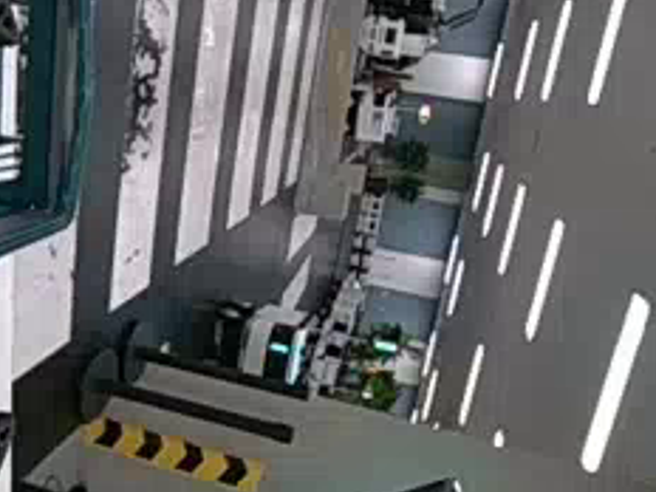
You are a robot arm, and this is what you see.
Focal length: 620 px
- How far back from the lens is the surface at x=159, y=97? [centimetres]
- 265.5cm
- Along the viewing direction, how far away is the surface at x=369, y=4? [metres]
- 8.797m
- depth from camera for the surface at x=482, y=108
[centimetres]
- 1360.9cm
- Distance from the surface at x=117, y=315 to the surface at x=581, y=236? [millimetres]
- 4334mm
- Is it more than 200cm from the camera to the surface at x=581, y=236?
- yes
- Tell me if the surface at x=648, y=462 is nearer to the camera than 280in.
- yes
